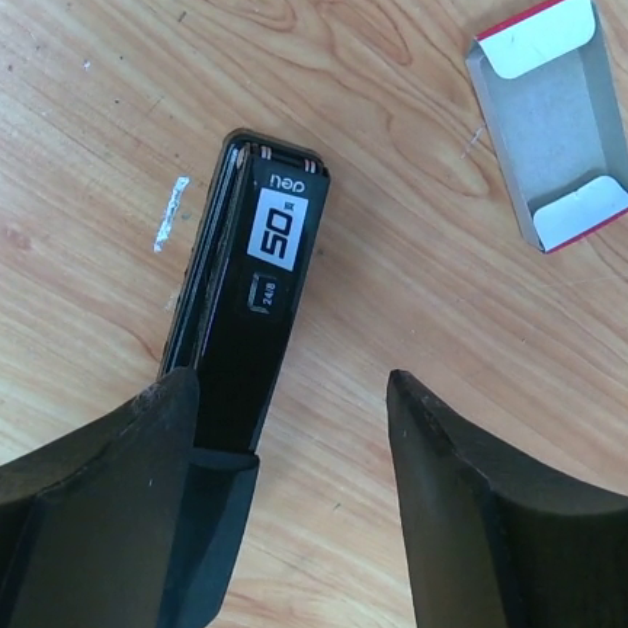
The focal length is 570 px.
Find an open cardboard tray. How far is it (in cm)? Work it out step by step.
Pixel: (553, 115)
Endpoints: (523, 13), (594, 228)
Size in the image = √((594 − 523)² + (228 − 13)²) = 226 px
Physical size ≈ 7.5 cm
Depth = focal length × physical size / size in the image = 570 × 7.5 / 226 = 18.9 cm
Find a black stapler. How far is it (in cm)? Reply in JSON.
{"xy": [268, 278], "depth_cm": 16.1}
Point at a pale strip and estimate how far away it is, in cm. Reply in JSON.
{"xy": [169, 212], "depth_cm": 18.1}
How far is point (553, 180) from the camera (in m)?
0.20
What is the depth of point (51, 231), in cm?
17.7
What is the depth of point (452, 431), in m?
0.10
